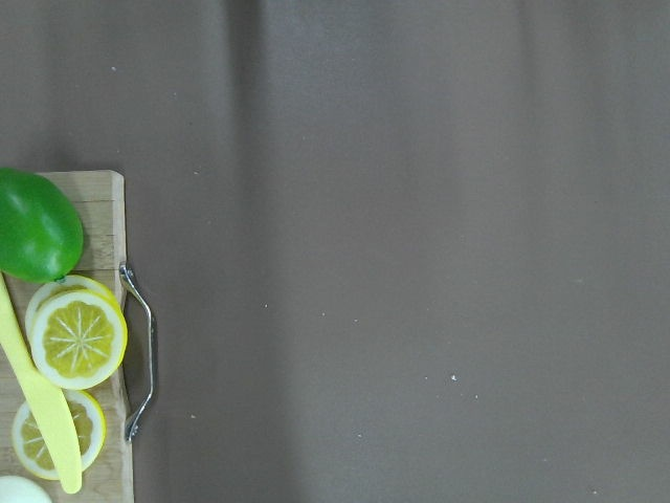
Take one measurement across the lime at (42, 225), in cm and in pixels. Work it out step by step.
Actual span ≈ 6.3 cm
Edges: (42, 176), (42, 282)
Span in the image = 282 − 176 = 106 px
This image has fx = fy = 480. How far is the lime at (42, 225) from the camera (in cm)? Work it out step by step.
Distance from the camera = focal length × actual span ÷ span in the image = 480 × 6.3 ÷ 106 = 28.5 cm
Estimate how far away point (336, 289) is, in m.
0.331
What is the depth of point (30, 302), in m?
0.305
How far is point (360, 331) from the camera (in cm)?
33.0
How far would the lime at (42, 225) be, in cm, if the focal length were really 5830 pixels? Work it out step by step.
Distance from the camera = focal length × actual span ÷ span in the image = 5830 × 6.3 ÷ 106 = 346.5 cm
